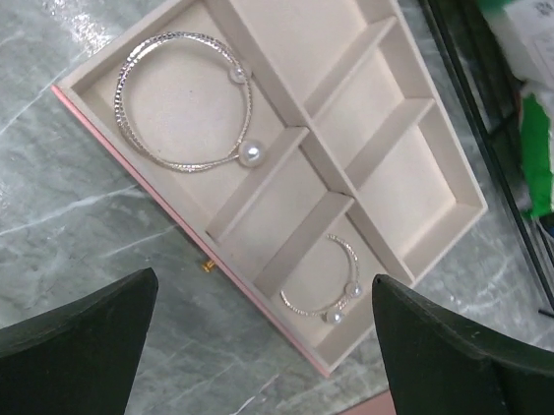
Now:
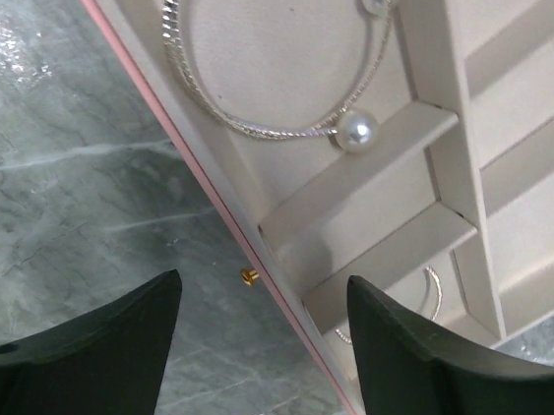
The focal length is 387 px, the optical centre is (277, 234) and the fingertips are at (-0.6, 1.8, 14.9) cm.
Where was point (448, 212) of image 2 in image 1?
[336, 195]
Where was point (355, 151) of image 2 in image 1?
[255, 165]
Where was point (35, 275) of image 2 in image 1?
[56, 301]
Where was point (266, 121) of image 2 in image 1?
[192, 159]
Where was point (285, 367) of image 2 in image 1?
[260, 348]
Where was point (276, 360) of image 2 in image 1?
[250, 343]
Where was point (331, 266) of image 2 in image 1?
[269, 252]
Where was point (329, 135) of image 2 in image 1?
[235, 159]
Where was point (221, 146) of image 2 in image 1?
[167, 181]
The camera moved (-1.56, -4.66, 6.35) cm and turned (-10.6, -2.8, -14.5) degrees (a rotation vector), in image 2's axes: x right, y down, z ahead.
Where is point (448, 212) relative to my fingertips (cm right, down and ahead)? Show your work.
In image 1: (336, 195)
Lens distortion: small
Without the rotation = (336, 195) rotated by (10.6, 2.8, 14.5) degrees = (375, 140)
Disparity in x = 375 - 448 = -73 px
Pixels from centre = 375 - 277 = 98 px
Depth = (focal length * move right - pixels from centre * move ahead) / disparity = (387 * (-1.56) - 98 * 6.35) / (-73) = (-603.72 - 622.3) / (-73) = -1226.02 / (-73) = 16.8 cm
Right of the camera = (x - centre x) * depth / focal length = (448 - 277) * 16.8 / 387 = 7.4 cm
Down from the camera = (y - centre y) * depth / focal length = (212 - 234) * 16.8 / 387 = -1.0 cm
Offset = (right, down, depth) - fingertips = (7.4, -1.0, 16.8) - (-0.6, 1.8, 14.9) = (8.0, -2.8, 1.9) cm
Would closing now pinch that exact spot? no
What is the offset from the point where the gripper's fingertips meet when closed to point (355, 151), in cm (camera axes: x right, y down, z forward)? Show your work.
In image 1: (255, 165)
Lens distortion: small
Without the rotation = (255, 165) rotated by (10.6, 2.8, 14.5) degrees = (301, 87)
Disparity in y = 87 - 151 = -64 px
Pixels from centre = 87 - 234 = -147 px
Depth = (focal length * move down - pixels from centre * move ahead) / disparity = (387 * (-4.66) - (-147) * 6.35) / (-64) = (-1803.42 - (-933.45)) / (-64) = -869.97 / (-64) = 13.6 cm
Right of the camera = (x - centre x) * depth / focal length = (355 - 277) * 13.6 / 387 = 2.7 cm
Down from the camera = (y - centre y) * depth / focal length = (151 - 234) * 13.6 / 387 = -2.9 cm
Offset = (right, down, depth) - fingertips = (2.7, -2.9, 13.6) - (-0.6, 1.8, 14.9) = (3.3, -4.7, -1.3) cm
Would closing now pinch that exact spot? no
